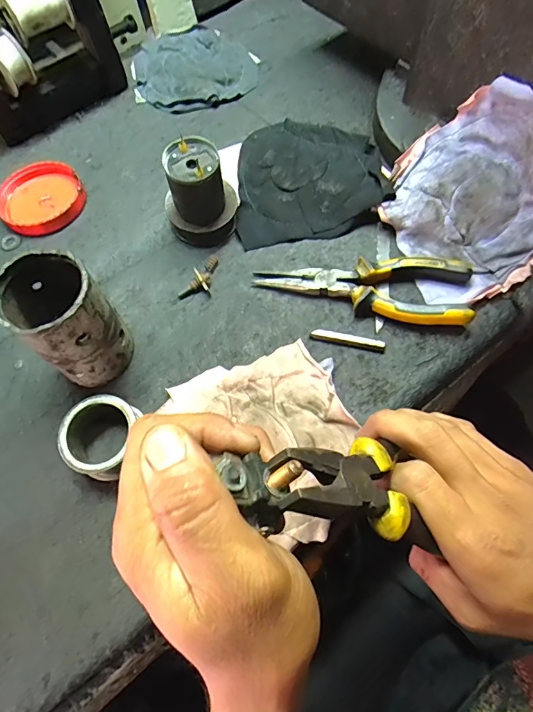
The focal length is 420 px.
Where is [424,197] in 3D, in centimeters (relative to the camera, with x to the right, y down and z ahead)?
(15.0, -14.9, 40.5)

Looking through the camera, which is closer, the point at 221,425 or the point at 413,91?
the point at 221,425

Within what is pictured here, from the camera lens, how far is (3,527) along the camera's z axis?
1.120ft

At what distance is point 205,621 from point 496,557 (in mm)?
146

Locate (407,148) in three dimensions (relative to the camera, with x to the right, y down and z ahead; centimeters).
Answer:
(14.2, -20.7, 43.0)

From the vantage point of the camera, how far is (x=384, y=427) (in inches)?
9.61

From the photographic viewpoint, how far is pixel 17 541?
33.4 centimetres

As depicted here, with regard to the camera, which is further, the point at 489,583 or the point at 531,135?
the point at 531,135

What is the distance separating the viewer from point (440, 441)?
0.743 ft

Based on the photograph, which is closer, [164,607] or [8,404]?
[164,607]

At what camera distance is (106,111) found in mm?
545

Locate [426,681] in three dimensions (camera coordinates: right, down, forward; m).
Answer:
(0.158, 0.320, 0.406)

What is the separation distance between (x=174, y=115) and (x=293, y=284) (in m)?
0.301

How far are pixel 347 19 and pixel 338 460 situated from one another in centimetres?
53.1

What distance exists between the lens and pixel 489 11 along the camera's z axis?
1.137 feet

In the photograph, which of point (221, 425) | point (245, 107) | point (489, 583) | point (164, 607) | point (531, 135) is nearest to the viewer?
point (164, 607)

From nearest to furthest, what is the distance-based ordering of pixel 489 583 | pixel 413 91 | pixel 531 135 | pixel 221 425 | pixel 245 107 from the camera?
pixel 221 425, pixel 489 583, pixel 531 135, pixel 413 91, pixel 245 107

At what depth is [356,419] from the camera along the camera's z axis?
0.348 m

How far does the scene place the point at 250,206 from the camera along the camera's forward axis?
1.506 ft

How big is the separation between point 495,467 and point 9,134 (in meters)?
0.600

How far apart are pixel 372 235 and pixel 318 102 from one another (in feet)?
0.730

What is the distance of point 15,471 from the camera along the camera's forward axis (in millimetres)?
358

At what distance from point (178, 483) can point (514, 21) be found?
423mm
